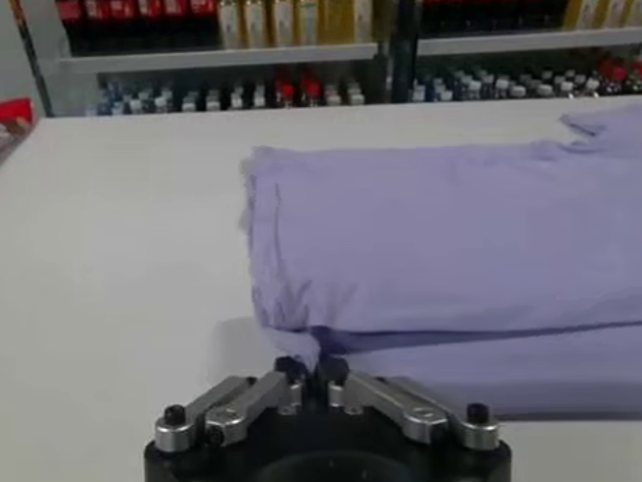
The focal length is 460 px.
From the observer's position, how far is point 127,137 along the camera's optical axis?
1.688 feet

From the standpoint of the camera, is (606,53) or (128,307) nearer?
(128,307)

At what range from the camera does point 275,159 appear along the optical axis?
0.446m

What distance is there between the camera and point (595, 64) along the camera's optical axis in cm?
152.7

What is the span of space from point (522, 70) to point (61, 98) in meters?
1.445

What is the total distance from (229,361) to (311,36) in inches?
47.58

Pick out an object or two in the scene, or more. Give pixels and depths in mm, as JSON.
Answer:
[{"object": "cloth", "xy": [492, 257], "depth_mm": 324}]

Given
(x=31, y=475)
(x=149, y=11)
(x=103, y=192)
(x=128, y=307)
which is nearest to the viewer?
(x=31, y=475)

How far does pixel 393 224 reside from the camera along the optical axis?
0.357 meters

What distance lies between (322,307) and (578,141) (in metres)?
0.362

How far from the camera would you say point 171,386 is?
0.740ft

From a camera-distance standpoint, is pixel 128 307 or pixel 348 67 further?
pixel 348 67

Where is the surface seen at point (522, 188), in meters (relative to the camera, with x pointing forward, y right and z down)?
(0.401, 0.169, -0.044)

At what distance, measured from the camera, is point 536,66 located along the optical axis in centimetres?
159.8

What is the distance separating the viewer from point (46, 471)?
0.184 meters

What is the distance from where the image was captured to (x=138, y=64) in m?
1.231

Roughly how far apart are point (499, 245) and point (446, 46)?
1.121m

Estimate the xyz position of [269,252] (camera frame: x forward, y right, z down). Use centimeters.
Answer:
(31.9, -3.6, 0.8)
